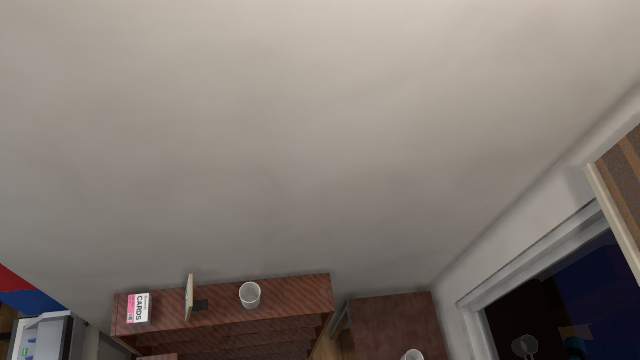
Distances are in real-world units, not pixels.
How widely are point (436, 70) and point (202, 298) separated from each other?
123.8cm

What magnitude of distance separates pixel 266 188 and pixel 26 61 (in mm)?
578

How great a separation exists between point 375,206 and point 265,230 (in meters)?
0.34

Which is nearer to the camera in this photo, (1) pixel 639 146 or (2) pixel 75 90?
(2) pixel 75 90

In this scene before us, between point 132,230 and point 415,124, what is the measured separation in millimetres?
805

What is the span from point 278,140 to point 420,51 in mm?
344

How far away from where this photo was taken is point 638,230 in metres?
0.92

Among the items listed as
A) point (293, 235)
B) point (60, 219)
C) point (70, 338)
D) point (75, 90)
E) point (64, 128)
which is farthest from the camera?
point (70, 338)

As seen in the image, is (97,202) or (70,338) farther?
(70,338)

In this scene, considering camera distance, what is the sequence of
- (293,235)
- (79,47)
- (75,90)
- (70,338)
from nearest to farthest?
(79,47) → (75,90) → (293,235) → (70,338)

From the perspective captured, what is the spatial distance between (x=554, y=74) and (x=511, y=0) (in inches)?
9.82

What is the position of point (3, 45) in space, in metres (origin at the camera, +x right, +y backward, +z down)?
(-0.460, -0.657, -0.196)

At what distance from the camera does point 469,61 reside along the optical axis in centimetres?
82.2

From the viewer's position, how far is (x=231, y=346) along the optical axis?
2119mm

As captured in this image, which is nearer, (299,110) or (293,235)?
(299,110)

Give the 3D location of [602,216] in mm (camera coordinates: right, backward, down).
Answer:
(714, -1143, 92)

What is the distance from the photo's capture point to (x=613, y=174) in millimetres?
971

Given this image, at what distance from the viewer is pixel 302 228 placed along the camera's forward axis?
1.38 m

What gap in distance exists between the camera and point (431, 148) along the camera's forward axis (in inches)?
42.09

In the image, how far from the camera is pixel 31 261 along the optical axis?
1.32m

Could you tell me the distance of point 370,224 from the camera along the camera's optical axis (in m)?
1.42

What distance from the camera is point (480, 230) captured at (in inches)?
63.01

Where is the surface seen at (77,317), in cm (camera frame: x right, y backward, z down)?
(-107.8, -200.9, 61.1)
